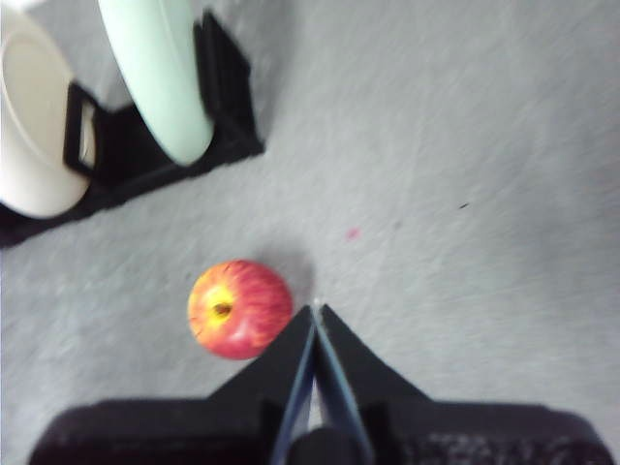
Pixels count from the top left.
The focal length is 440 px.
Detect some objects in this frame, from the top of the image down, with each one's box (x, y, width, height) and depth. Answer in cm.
- light green plate: [99, 0, 114, 165], 28.5 cm
- red apple: [188, 260, 105, 99], 30.2 cm

